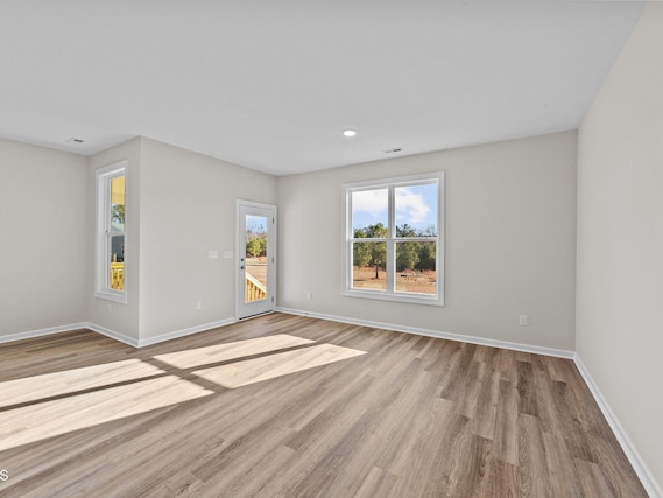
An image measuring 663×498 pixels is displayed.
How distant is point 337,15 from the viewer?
1.79m

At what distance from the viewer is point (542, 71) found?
7.46 ft

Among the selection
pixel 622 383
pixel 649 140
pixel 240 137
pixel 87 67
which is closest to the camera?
pixel 649 140

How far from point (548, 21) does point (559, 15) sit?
60 millimetres

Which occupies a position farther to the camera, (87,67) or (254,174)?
(254,174)

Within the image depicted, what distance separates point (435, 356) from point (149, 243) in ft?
12.4

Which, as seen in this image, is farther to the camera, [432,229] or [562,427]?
[432,229]

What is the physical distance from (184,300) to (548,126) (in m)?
5.04

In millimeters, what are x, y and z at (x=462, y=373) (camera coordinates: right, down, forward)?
(1309, 1245, 2984)

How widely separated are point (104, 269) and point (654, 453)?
19.6ft

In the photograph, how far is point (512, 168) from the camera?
369cm

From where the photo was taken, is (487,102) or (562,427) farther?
(487,102)

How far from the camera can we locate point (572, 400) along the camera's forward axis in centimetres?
242

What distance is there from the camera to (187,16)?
1825mm

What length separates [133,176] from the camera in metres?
3.96

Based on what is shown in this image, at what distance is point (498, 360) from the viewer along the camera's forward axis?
3.30m

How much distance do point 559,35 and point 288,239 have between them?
464cm

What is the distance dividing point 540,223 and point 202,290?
4.62 m

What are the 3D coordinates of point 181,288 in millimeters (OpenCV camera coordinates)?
(-2086, 553, 4326)

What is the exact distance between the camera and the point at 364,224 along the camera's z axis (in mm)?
4994

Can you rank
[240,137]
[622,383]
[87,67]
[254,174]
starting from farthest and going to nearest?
1. [254,174]
2. [240,137]
3. [87,67]
4. [622,383]

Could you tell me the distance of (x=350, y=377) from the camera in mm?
2948

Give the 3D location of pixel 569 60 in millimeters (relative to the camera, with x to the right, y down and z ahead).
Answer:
(1713, -1357, 2121)
